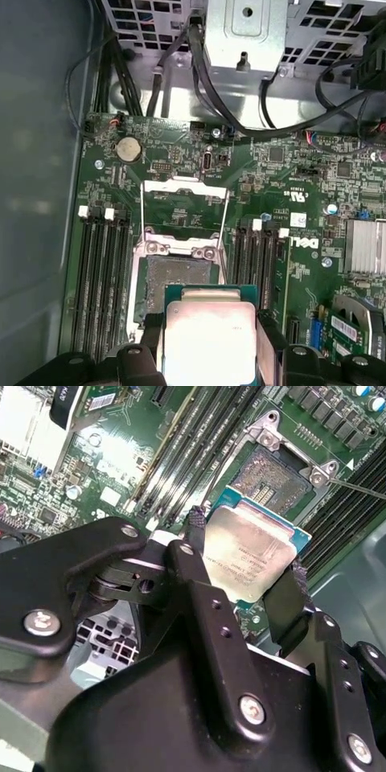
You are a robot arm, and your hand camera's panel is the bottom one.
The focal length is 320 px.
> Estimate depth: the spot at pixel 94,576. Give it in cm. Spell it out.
ten centimetres
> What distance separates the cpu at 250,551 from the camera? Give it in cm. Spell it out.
fourteen centimetres
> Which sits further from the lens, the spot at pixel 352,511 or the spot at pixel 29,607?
the spot at pixel 352,511
